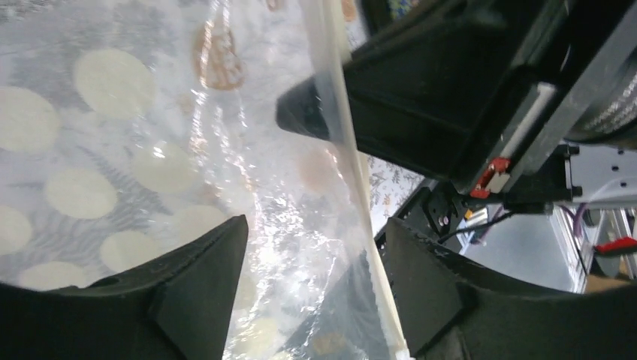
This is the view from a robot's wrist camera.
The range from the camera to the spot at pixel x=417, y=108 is 13 centimeters.
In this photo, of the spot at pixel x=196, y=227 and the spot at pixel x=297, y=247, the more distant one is the spot at pixel x=297, y=247.
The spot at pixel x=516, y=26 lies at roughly 10 centimeters from the camera.
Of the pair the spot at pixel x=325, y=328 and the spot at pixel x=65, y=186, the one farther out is the spot at pixel x=325, y=328.
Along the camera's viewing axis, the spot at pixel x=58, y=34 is 22 centimeters out.
